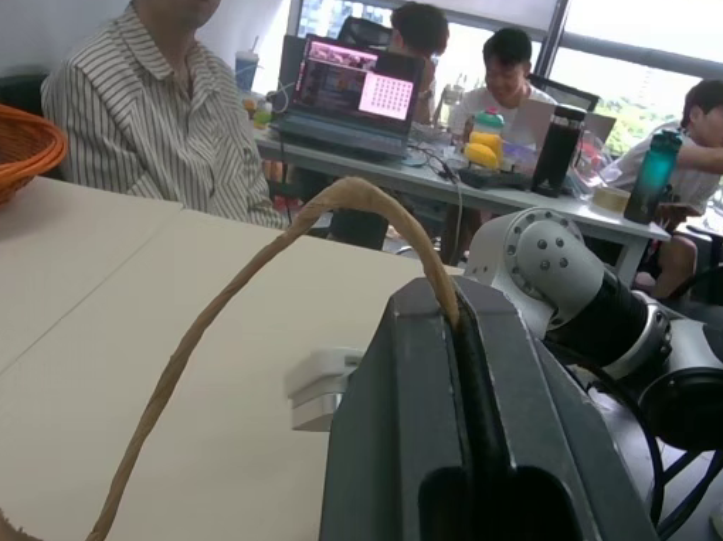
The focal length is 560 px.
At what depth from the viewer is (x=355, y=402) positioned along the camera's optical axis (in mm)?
73

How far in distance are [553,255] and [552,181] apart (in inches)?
38.18

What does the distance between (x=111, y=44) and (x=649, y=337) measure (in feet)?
2.912

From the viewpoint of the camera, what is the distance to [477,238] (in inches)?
15.22

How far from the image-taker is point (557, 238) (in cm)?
34.1

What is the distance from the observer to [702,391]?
13.61 inches

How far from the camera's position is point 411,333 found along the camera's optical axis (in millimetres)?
73

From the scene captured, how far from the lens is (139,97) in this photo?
89.6 centimetres

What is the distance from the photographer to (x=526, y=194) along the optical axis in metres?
1.226

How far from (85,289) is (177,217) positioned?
11.19 inches

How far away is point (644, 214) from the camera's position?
3.804 feet

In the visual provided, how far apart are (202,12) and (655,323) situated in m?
0.859

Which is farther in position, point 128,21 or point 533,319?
point 128,21

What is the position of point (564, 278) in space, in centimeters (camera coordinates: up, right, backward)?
(-0.5, 12.5, -34.1)

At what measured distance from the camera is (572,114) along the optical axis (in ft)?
3.872

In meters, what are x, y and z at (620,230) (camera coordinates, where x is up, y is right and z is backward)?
(0.084, 0.532, -1.134)

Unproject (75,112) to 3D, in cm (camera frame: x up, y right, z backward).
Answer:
(24.3, -43.6, -85.9)

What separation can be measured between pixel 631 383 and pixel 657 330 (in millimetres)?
40

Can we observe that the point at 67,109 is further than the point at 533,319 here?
Yes

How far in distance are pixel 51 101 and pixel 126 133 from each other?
129mm
